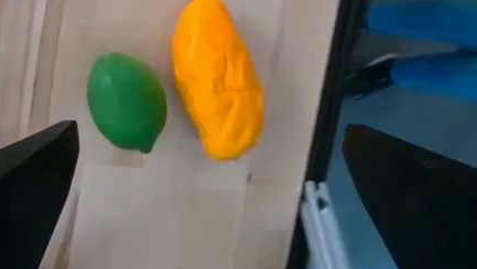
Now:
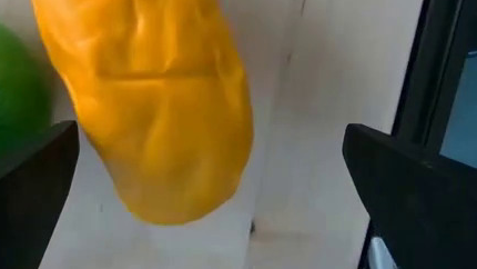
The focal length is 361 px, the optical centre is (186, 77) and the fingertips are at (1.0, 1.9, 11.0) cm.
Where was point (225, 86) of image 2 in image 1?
[260, 98]
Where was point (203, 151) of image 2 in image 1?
[248, 122]
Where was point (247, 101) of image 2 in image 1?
[263, 104]
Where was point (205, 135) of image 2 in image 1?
[254, 116]
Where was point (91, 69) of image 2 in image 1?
[210, 86]
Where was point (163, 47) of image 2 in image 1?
[237, 78]
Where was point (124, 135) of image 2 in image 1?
[218, 113]
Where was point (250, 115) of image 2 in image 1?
[264, 110]
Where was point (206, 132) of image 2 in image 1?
[254, 115]
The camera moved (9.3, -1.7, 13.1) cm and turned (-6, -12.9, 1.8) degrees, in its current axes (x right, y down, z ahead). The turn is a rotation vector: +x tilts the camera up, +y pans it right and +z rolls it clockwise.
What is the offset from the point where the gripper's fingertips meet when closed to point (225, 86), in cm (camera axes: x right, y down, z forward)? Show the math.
Match in image 1: (260, 98)
Lens distortion: small
Corrected for the turn = (260, 98) rotated by (6, 12.9, -1.8) degrees = (350, 56)
Shift in x = 350 - 225 = 125 px
Pixels from centre = 350 - 186 = 164 px
Depth = (focal length * move right - pixels from centre * move ahead) / shift = (361 * 9.3 - 164 * 13.1) / 125 = (3357.3 - 2148.4) / 125 = 1208.9 / 125 = 9.7 cm
Right of the camera = (x - centre x) * depth / focal length = (225 - 186) * 9.7 / 361 = 1.0 cm
Down from the camera = (y - centre y) * depth / focal length = (86 - 77) * 9.7 / 361 = 0.2 cm
Offset = (right, down, depth) - fingertips = (1.0, 0.2, 9.7) - (1.0, 1.9, 11.0) = (0.0, -1.7, -1.3) cm
Between the fingers? no
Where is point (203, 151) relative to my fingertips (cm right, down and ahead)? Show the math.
Match in image 1: (248, 122)
Lens distortion: small
Corrected for the turn = (248, 122) rotated by (6, 12.9, -1.8) degrees = (337, 82)
Shift in x = 337 - 203 = 134 px
Pixels from centre = 337 - 186 = 151 px
Depth = (focal length * move right - pixels from centre * move ahead) / shift = (361 * 9.3 - 151 * 13.1) / 134 = (3357.3 - 1978.1) / 134 = 1379.2 / 134 = 10.3 cm
Right of the camera = (x - centre x) * depth / focal length = (203 - 186) * 10.3 / 361 = 0.5 cm
Down from the camera = (y - centre y) * depth / focal length = (151 - 77) * 10.3 / 361 = 2.1 cm
Offset = (right, down, depth) - fingertips = (0.5, 2.1, 10.3) - (1.0, 1.9, 11.0) = (-0.5, 0.2, -0.7) cm
Between the fingers? yes
